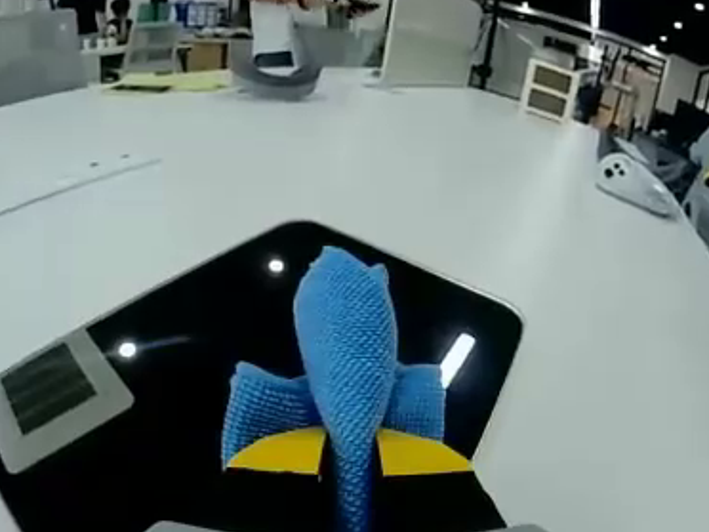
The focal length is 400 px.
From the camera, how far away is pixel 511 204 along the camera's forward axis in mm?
371

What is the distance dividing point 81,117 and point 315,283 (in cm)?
56.2

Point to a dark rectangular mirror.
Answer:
[183, 361]

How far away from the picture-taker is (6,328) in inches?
5.46

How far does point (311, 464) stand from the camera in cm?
8.5

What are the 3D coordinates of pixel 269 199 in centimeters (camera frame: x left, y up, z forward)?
(6.4, 5.0, 29.7)

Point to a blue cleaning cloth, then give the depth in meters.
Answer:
[344, 342], 0.116 meters

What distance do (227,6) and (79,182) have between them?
5955 millimetres

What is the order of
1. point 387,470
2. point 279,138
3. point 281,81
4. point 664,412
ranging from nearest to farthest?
1. point 387,470
2. point 664,412
3. point 279,138
4. point 281,81

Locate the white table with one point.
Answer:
(277, 149)

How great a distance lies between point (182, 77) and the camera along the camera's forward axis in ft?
2.618

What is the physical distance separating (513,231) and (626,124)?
5.967m

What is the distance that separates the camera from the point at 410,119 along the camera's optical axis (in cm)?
66.2

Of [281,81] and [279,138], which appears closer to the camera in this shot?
[279,138]

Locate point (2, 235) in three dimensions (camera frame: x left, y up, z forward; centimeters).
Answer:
(24.1, 1.9, 19.8)

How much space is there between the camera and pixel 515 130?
80.2cm

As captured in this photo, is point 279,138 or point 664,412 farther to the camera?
point 279,138

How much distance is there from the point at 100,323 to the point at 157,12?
154.81 inches

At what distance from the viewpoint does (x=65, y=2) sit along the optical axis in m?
2.372

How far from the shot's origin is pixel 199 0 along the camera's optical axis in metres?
4.449
